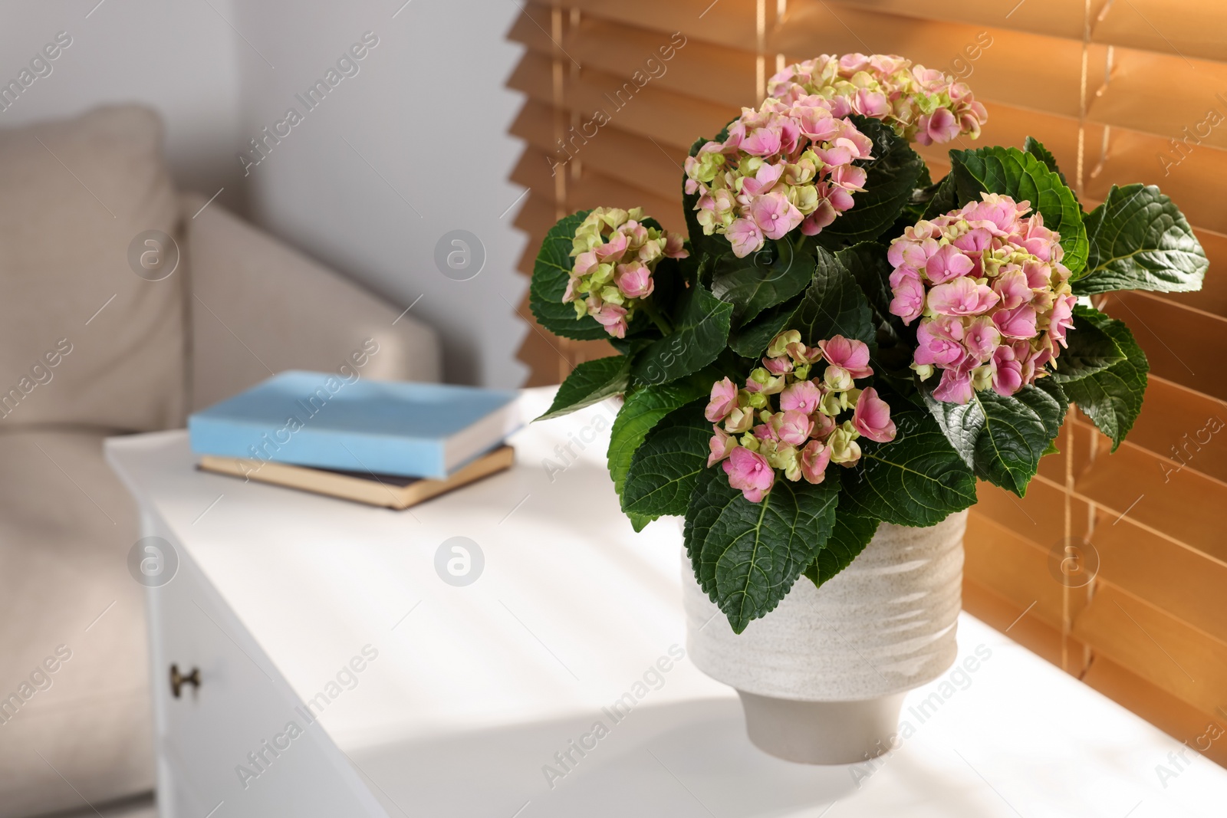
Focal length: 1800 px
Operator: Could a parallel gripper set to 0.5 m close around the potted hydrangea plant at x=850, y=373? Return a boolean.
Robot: True
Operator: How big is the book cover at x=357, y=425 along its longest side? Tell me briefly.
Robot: About 0.254 m, I think.
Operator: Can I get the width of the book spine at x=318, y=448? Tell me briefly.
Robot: roughly 0.028 m
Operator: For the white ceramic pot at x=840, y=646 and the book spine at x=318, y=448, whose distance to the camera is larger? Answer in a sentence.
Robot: The farther one is the book spine.
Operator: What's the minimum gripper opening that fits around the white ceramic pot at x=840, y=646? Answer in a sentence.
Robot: I'd say 0.136 m.
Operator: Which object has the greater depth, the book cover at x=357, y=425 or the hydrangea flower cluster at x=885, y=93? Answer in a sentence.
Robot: That would be the book cover.
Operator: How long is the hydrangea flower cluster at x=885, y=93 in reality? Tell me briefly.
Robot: around 0.111 m
